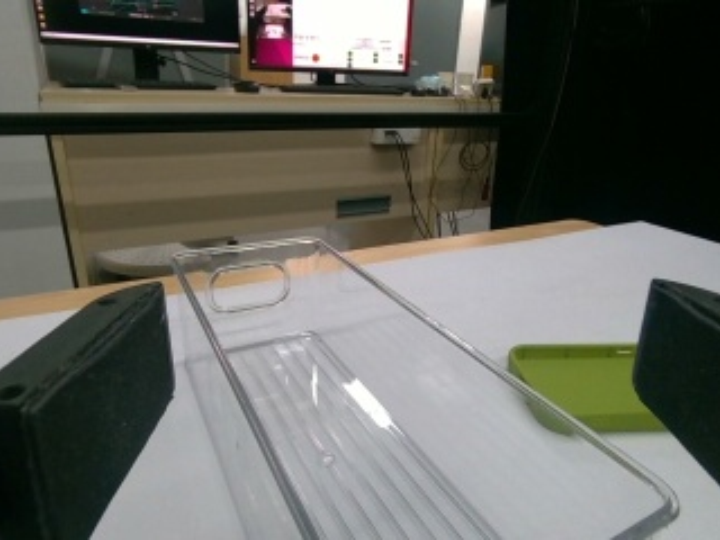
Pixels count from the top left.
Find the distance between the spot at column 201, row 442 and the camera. about 9.8 inches
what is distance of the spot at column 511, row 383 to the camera about 7.3 inches
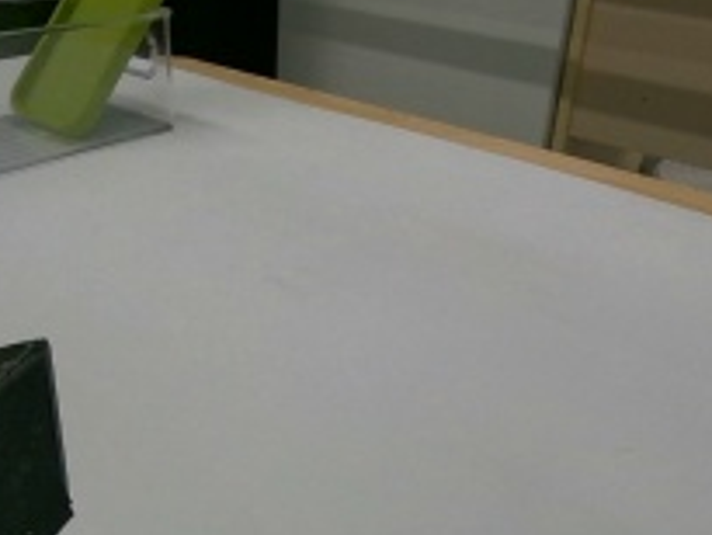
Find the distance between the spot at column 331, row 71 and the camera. about 72.9 inches
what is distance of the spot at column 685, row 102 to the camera about 56.2 inches
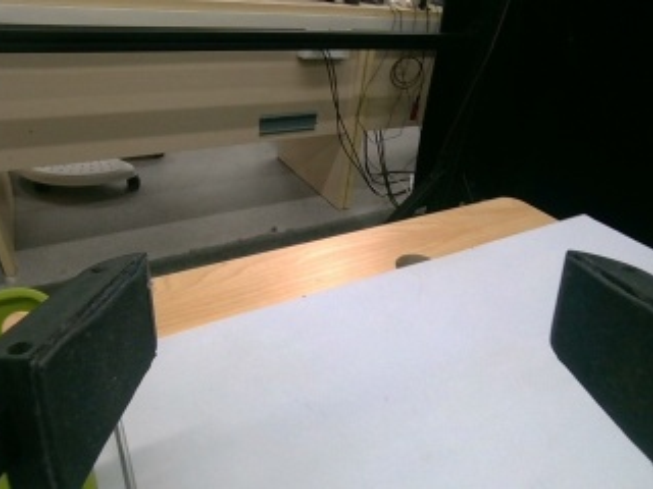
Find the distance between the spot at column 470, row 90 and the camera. about 53.2 inches
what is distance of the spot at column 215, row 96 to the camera about 52.1 inches
